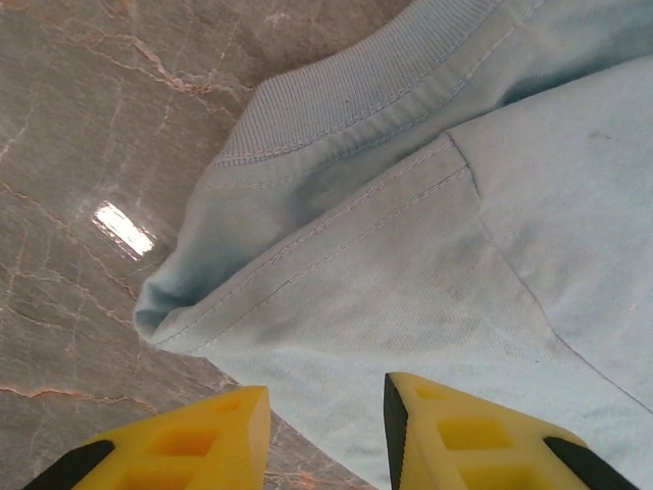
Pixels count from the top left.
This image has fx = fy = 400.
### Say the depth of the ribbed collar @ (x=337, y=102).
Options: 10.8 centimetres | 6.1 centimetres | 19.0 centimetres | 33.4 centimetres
10.8 centimetres

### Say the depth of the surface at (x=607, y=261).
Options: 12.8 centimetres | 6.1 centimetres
12.8 centimetres

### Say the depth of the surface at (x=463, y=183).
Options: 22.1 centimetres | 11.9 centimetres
11.9 centimetres

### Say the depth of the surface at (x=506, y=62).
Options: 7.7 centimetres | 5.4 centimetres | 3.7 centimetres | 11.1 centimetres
11.1 centimetres

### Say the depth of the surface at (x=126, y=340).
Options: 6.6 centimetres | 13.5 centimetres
13.5 centimetres

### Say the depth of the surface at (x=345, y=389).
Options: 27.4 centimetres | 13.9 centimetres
13.9 centimetres

